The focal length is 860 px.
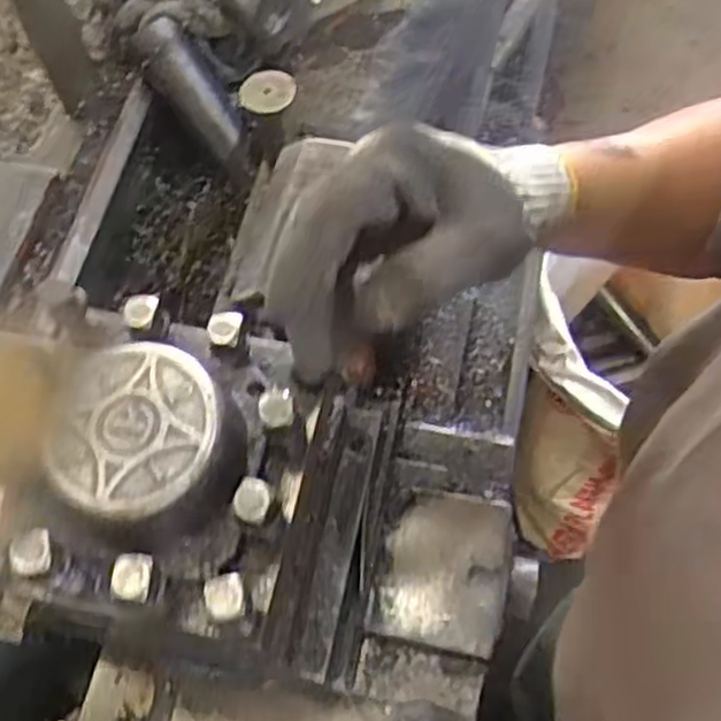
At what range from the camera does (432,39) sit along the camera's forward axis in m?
0.843

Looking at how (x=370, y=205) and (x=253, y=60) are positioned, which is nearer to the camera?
(x=370, y=205)

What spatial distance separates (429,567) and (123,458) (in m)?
0.245

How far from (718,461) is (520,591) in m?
0.262

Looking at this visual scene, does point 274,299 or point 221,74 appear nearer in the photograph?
point 274,299

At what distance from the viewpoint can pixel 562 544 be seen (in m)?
1.390

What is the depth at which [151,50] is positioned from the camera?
0.761 m

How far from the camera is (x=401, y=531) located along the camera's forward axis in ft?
1.872

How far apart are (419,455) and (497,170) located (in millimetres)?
285

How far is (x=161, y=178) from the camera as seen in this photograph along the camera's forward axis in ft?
2.713

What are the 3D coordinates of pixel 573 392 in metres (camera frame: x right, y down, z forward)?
(0.247, 0.037, 1.007)

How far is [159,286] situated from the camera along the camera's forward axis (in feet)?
2.666

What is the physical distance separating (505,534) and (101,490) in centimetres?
27.9

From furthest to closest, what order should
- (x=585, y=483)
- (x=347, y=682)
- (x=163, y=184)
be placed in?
1. (x=585, y=483)
2. (x=163, y=184)
3. (x=347, y=682)

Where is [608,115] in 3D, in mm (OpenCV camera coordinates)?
(538, -530, 1860)

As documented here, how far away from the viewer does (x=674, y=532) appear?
34.8 centimetres

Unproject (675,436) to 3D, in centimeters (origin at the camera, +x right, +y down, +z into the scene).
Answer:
(12.9, 3.1, 35.6)

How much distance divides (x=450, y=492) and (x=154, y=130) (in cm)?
44.9

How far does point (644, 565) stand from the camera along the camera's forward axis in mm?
373

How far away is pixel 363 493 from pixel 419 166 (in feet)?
0.800

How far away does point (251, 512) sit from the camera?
382 millimetres

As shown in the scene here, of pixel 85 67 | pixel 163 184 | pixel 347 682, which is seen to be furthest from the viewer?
pixel 163 184

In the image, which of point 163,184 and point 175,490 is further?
point 163,184
